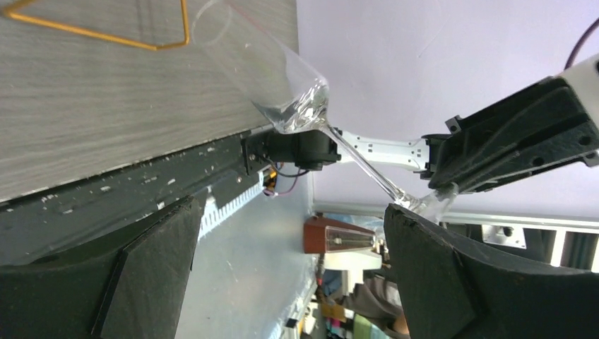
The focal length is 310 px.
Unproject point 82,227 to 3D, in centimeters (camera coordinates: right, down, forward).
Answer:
(-20.1, 5.3, 27.9)

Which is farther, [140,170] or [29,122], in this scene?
[140,170]

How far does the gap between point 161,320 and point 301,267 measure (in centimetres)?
81.9

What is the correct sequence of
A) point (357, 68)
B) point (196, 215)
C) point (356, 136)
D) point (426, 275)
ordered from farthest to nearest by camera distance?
point (357, 68) > point (356, 136) > point (196, 215) > point (426, 275)

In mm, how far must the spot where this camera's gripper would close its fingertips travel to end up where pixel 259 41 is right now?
163

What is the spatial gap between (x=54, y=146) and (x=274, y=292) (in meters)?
0.558

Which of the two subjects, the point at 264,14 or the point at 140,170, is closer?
the point at 140,170

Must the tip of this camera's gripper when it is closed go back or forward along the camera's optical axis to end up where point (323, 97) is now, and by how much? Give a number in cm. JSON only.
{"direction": "forward", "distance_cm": 9.7}

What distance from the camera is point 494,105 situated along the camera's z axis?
270 mm

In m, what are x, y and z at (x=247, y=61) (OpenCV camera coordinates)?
(-0.042, -0.088, 0.247)

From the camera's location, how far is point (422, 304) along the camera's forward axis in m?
0.103

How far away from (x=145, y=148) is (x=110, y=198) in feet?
0.225

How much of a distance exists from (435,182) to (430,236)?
160 millimetres

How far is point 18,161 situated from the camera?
23.2cm

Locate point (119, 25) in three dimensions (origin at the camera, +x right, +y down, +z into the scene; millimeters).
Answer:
(-185, -149, 310)

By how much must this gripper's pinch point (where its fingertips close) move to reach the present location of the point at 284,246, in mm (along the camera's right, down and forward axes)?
(-34, 168, 601)

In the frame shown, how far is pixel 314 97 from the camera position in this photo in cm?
24.2

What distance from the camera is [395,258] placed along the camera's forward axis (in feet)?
0.421

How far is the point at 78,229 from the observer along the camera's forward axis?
0.905 feet

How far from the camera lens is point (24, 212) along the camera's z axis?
237 mm

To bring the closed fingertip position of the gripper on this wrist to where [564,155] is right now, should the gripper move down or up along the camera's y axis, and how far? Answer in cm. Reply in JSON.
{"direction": "up", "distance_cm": 3.0}

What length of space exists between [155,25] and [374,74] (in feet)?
1.971

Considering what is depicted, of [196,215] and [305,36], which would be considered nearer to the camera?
[196,215]

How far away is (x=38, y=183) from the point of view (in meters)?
0.245

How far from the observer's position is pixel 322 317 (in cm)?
428.3

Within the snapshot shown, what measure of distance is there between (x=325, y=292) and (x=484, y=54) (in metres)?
1.436

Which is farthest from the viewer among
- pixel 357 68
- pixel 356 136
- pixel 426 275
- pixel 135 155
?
pixel 357 68
